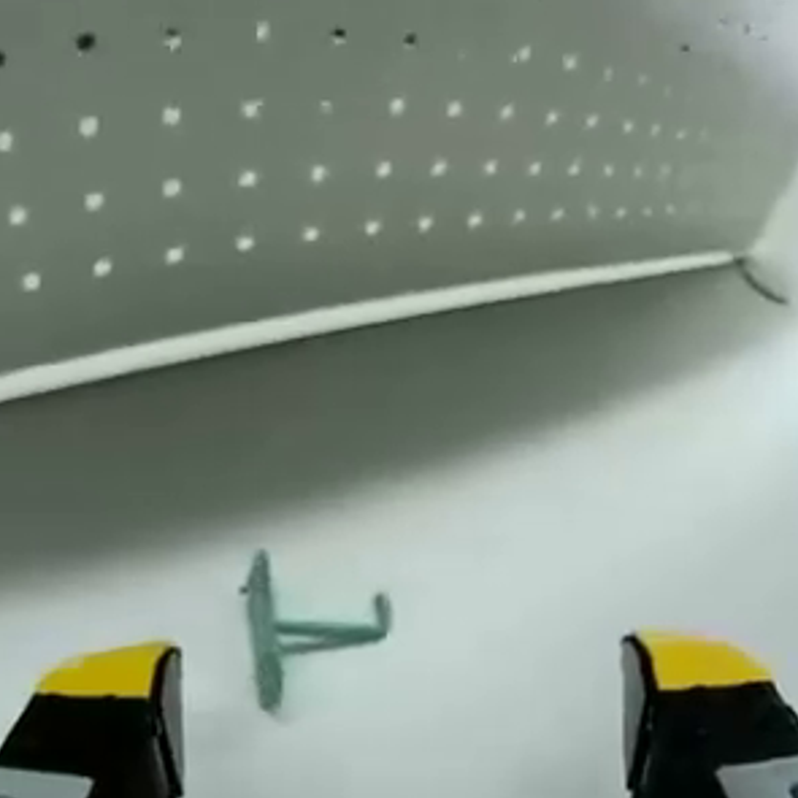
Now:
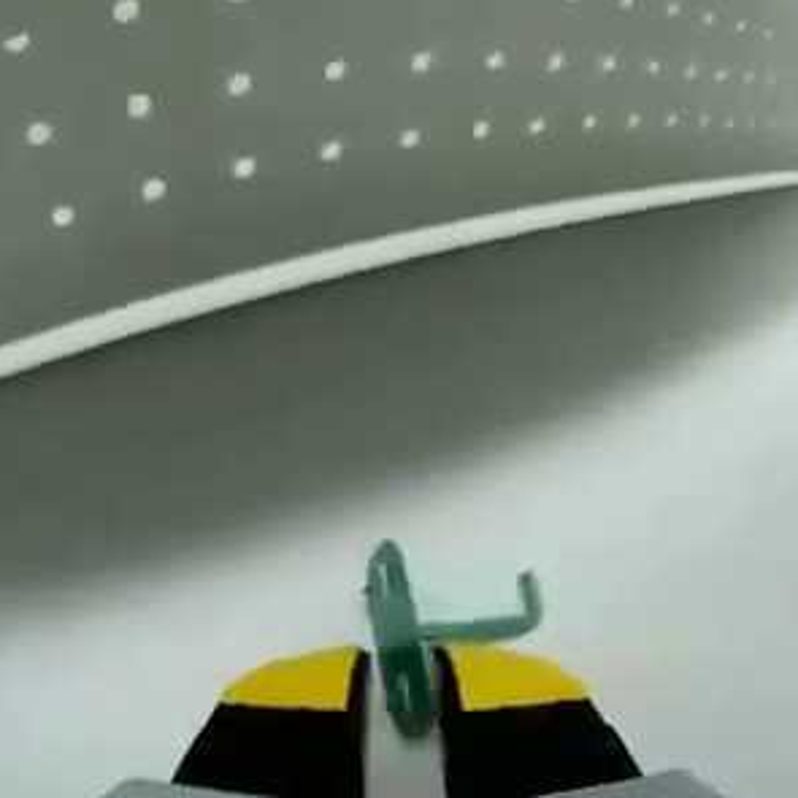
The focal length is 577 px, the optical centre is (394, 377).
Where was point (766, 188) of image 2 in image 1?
[671, 271]
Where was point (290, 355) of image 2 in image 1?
[212, 408]
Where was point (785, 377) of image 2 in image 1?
[664, 441]
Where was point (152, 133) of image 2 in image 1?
[110, 219]
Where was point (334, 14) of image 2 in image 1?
[256, 130]
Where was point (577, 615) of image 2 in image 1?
[435, 632]
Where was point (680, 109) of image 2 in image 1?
[576, 201]
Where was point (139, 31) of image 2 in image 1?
[103, 137]
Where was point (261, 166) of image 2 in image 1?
[195, 250]
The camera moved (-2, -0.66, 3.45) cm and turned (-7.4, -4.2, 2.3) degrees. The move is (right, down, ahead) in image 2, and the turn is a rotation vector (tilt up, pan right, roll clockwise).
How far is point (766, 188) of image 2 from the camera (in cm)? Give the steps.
Match in image 1: (671, 271)
Lens distortion: too large to triangulate
Estimated depth ~ 29.3 cm
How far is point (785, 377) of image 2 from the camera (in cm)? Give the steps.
Match in image 1: (664, 441)
Lens distortion: too large to triangulate
Estimated depth ~ 19.4 cm
